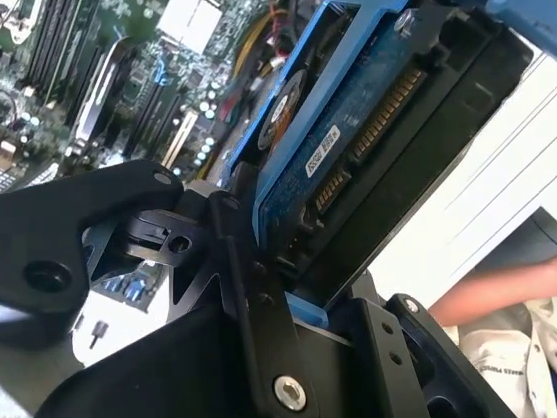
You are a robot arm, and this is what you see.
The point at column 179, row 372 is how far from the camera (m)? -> Estimated at 0.066 metres.
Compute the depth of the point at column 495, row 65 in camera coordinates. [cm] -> The depth is 8.4 centimetres.
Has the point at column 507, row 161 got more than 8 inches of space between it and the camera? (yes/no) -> Yes
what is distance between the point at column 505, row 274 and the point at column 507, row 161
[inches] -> They're about 12.7 inches apart.
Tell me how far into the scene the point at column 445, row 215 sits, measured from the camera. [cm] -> 48.2 centimetres from the camera.
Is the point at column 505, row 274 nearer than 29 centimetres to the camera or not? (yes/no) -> No
